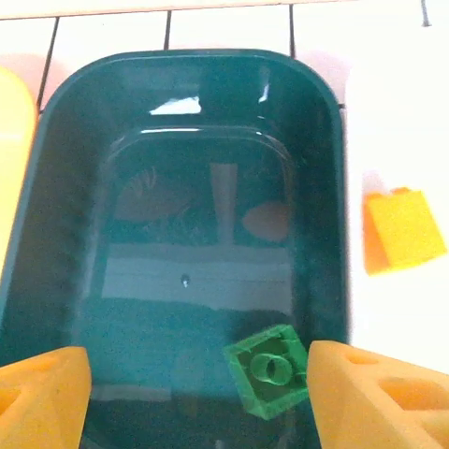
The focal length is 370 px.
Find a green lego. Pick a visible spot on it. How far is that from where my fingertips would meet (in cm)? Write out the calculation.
Where the fingertips would meet: pixel (196, 364), depth ≈ 9.3 cm
Green lego: pixel (268, 360), depth ≈ 18.4 cm
Ahead = object depth − fingertip depth = 18.4 − 9.3 = 9.1 cm
Right of the fingertips ≈ 3.8 cm
Down from the fingertips ≈ 3.2 cm
Distance = √(ahead² + right² + down²) = √(9.1² + 3.8² + 3.2²) = 10.4 cm
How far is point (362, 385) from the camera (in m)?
0.067
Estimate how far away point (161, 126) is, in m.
0.263
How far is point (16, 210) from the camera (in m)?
0.191
